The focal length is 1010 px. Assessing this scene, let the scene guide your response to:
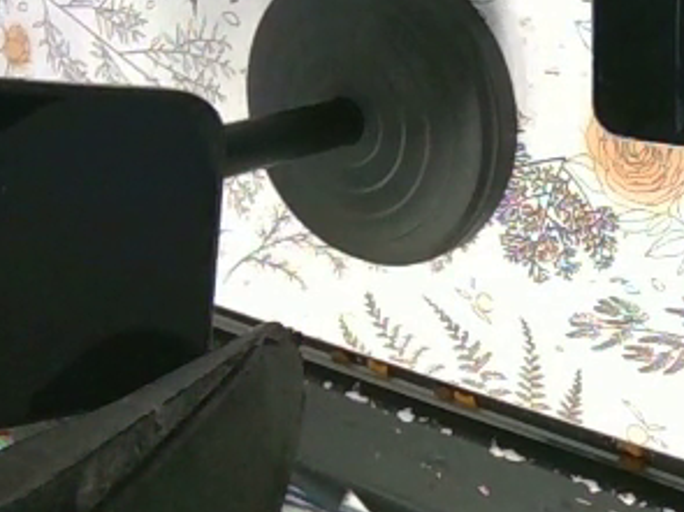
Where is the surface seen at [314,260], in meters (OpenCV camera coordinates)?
(-0.009, 0.002, 0.423)

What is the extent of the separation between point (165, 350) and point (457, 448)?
175mm

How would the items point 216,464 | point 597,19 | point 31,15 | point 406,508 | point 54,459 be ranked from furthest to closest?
point 31,15 → point 406,508 → point 597,19 → point 216,464 → point 54,459

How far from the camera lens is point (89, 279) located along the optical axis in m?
0.245

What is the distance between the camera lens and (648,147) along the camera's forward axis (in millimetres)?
306

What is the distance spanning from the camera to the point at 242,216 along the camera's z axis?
17.47 inches

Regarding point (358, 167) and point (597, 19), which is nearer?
point (597, 19)

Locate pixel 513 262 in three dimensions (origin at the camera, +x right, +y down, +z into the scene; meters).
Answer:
(0.061, 0.003, 0.356)

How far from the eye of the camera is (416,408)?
413 mm

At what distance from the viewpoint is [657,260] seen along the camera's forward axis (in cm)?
31.6

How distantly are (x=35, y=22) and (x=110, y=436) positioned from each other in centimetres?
42.6

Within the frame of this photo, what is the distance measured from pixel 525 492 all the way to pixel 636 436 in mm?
59

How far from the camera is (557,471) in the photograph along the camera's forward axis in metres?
0.369

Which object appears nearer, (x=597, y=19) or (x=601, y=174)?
(x=597, y=19)

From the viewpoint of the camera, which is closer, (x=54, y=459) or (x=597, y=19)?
(x=54, y=459)

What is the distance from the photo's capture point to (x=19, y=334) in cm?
23.3

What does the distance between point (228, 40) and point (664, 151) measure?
19.1cm

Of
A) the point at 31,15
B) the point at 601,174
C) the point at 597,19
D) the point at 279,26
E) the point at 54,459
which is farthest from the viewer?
the point at 31,15

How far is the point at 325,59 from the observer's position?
36.4 cm

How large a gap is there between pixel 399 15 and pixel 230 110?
110 mm

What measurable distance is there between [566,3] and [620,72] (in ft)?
0.100

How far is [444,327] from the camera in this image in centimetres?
38.6

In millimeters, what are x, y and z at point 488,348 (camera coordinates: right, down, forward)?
(55, 35, 375)
